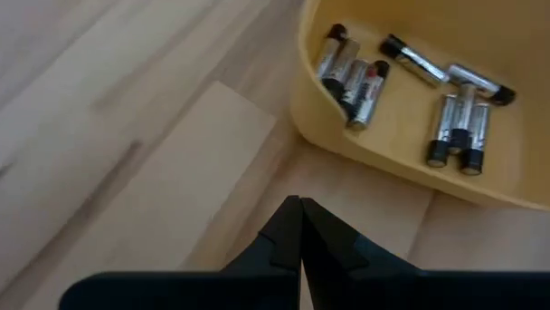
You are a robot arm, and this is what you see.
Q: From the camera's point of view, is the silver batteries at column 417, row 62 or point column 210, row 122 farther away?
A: The more distant is the silver batteries at column 417, row 62.
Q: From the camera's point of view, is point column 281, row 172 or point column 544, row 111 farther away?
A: The more distant is point column 544, row 111.
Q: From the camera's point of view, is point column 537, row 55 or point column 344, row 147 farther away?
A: The more distant is point column 537, row 55.
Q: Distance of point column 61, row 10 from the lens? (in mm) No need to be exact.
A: Somewhere near 158mm.
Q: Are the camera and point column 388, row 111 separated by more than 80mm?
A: Yes.
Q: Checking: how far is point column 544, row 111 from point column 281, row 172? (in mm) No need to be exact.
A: Straight line: 162mm.
